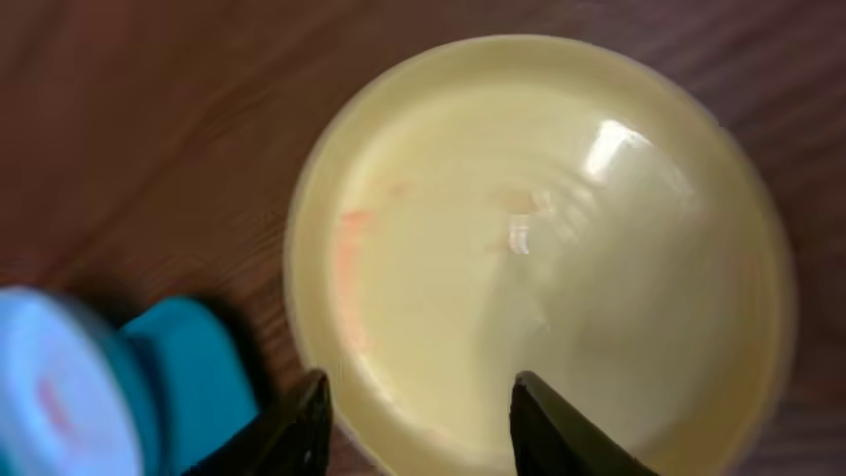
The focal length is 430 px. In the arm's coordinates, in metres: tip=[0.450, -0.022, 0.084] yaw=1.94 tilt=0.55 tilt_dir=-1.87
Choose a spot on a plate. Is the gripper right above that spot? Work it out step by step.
Plate: at (536, 230)
Where the gripper would land: (514, 303)
Error right in the image ≈ 0.007 m
Error up in the image ≈ 0.030 m
Image right, in the arm's axes = (cos(yaw), sin(yaw)) = (cos(1.94), sin(1.94)) = (-0.361, 0.933)
Image up, in the arm's axes = (-sin(yaw), cos(yaw)) = (-0.933, -0.361)
Move = error right × image right + error up × image up = 0.007 × (-0.361, 0.933) + 0.030 × (-0.933, -0.361) = (-0.031, -0.004) m
Target = tip + move = (0.450, -0.022) + (-0.031, -0.004) = (0.419, -0.026) m
Length of the move = √((-0.031)² + (-0.004)²) = 0.031 m
Lined up (within 0.02 m)? 0.031 ≥ 0.02, so no
